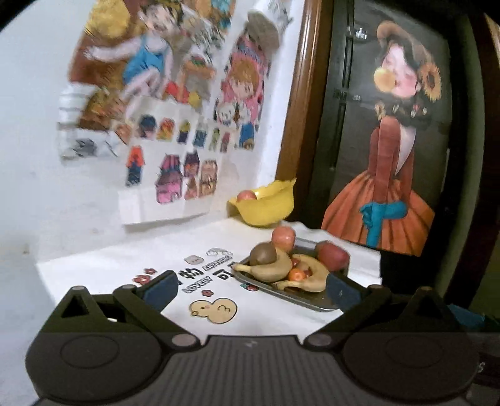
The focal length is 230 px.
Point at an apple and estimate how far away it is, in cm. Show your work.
Position in the image: (282, 238)
Endpoints: (272, 234), (294, 241)
Size in the image = sqrt((294 - 272)**2 + (241 - 234)**2) = 23 px
Physical size ~ 5.4 cm
Depth = focal length * physical size / size in the image = 230 * 5.4 / 23 = 54.0 cm
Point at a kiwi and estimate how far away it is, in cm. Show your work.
Position in the image: (263, 254)
Endpoints: (249, 254), (276, 252)
Size in the image = sqrt((276 - 249)**2 + (254 - 252)**2) = 27 px
Physical size ~ 5.1 cm
Depth = focal length * physical size / size in the image = 230 * 5.1 / 27 = 43.4 cm
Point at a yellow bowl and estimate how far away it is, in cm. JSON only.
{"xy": [266, 209], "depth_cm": 66.1}
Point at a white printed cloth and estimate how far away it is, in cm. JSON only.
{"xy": [218, 318], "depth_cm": 29.0}
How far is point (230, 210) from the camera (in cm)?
75.8
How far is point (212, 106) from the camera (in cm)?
55.5
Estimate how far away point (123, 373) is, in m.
0.040
